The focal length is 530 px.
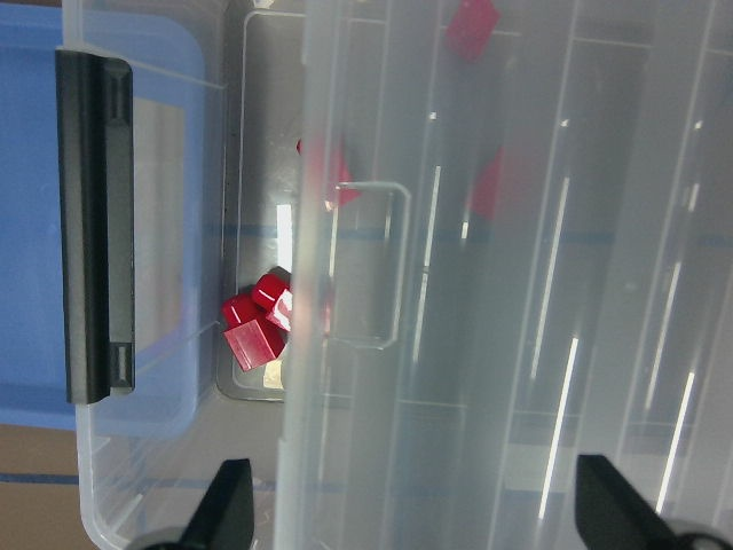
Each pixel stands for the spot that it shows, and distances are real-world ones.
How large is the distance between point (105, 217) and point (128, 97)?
0.06 meters

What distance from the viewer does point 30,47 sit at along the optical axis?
40.6cm

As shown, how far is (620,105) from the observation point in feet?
1.34

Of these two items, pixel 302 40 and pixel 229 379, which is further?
pixel 229 379

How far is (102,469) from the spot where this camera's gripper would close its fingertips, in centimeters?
22.3

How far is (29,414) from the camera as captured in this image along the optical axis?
446 mm

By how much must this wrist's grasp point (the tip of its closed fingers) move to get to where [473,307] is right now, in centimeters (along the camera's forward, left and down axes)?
(28.4, -7.5, -3.2)

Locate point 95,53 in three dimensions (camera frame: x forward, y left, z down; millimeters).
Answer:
(255, 132, -108)

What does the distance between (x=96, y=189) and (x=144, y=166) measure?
4.7 centimetres

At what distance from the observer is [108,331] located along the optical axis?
0.28 metres

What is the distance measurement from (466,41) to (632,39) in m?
0.12

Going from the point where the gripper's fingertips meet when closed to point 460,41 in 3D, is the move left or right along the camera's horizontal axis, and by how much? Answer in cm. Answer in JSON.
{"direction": "right", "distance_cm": 5.6}

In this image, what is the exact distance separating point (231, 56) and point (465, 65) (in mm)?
178

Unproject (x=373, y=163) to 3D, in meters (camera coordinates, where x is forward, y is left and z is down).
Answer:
(0.421, -0.004, -0.090)

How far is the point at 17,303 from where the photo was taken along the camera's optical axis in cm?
45.0

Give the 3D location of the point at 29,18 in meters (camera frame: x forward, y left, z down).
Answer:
(0.381, 0.245, -0.186)

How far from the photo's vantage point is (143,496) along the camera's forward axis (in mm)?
344

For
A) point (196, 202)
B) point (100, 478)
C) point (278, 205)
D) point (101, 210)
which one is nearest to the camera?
point (101, 210)

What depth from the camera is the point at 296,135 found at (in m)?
0.42

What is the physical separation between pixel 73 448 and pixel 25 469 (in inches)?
2.09

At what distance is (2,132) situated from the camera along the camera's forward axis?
421mm

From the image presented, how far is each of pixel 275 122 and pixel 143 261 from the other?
0.16 metres

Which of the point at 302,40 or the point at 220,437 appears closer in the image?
the point at 302,40

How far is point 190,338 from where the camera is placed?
0.40 metres

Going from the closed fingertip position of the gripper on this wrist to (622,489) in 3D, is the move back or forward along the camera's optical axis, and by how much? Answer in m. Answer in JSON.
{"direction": "back", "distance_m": 0.037}

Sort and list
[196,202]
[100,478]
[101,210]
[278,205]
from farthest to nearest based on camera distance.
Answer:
[278,205]
[196,202]
[100,478]
[101,210]

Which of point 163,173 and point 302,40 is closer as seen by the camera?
point 163,173
